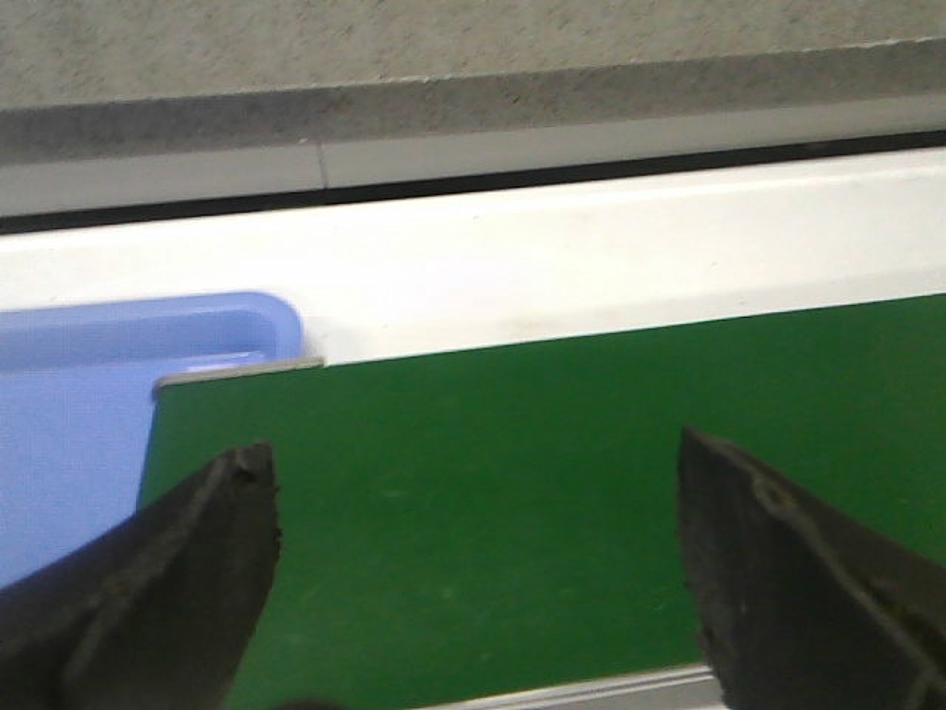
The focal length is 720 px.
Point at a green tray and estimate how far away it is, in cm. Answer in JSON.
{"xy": [478, 496], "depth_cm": 29.9}
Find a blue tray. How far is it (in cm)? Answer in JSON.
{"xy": [80, 369], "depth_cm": 41.9}
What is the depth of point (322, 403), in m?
0.327
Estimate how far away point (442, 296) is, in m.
0.453
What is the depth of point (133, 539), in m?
0.080
